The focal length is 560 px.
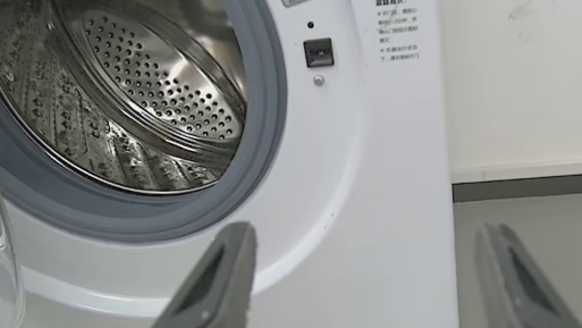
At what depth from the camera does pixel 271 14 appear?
1.482 feet

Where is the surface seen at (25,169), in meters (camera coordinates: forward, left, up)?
(0.600, 0.268, -0.007)

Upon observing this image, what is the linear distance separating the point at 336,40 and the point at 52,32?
59.1 cm

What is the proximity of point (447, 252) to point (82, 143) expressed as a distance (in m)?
0.560

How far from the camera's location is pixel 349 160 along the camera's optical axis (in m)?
0.485

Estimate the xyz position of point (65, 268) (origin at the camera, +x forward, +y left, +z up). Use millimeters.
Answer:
(611, 237, -111)

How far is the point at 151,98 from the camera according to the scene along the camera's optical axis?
3.031 ft

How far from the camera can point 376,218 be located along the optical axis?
49.1 cm

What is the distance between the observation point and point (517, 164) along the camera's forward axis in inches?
41.78

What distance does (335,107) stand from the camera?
47.1 cm

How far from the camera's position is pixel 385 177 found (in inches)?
18.58

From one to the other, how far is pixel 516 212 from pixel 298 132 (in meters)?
0.711

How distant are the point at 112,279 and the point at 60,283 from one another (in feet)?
0.196

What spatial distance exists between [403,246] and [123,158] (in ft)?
1.646

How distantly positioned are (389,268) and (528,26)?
2.104 feet

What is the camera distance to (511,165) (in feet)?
3.491

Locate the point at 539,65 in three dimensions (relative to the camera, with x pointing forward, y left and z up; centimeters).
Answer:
(97.6, -44.1, 17.8)

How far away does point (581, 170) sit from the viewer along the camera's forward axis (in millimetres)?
1029
